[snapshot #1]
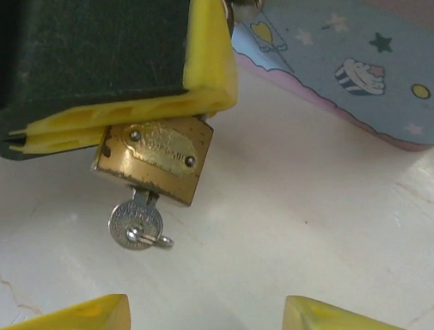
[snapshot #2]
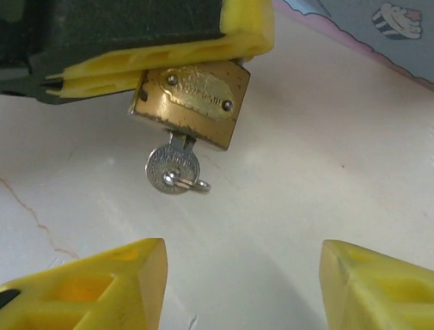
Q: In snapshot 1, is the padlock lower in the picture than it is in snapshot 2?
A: Yes.
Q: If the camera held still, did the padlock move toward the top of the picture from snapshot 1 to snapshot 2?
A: Yes.
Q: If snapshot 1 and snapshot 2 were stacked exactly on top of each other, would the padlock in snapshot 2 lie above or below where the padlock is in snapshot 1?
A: Above.
